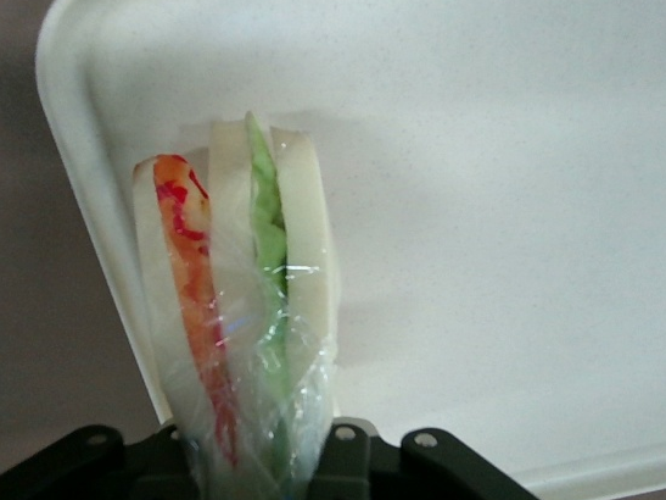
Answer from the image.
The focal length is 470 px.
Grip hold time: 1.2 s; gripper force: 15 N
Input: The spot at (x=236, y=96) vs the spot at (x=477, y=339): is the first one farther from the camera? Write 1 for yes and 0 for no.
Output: 0
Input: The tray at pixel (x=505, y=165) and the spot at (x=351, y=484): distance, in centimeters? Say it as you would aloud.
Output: thirteen centimetres
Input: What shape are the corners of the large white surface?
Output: The visible corner is rounded.
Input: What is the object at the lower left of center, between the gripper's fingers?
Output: A wrapped sandwich
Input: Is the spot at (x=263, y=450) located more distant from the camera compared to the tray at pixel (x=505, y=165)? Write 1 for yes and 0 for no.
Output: 0
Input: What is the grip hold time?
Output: 1.2 s
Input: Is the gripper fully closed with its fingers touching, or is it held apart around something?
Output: The gripper is held apart, with its fingers on either side of an object.
